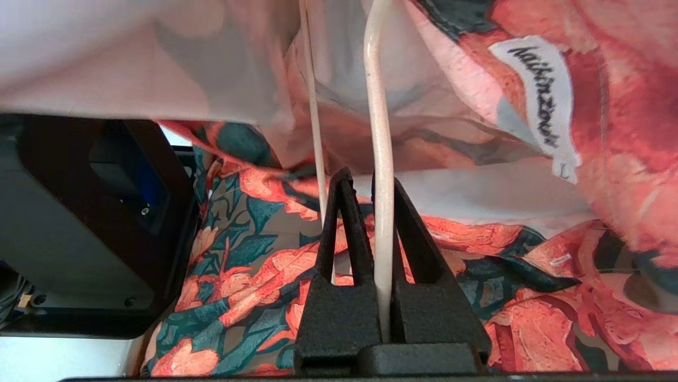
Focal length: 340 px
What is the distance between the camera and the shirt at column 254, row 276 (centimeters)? The depth of the shirt at column 254, row 276 is 32.4 cm.
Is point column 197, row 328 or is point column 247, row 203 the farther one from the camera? Comparing how far point column 197, row 328 and point column 247, row 203 are from the camera, the farther is point column 247, row 203.
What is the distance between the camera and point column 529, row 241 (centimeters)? Point column 529, row 241 appears at a camera distance of 25.5 cm.
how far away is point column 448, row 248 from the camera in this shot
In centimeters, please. In camera coordinates, point column 448, row 248 has a depth of 26.8 cm.
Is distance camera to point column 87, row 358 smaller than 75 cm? yes
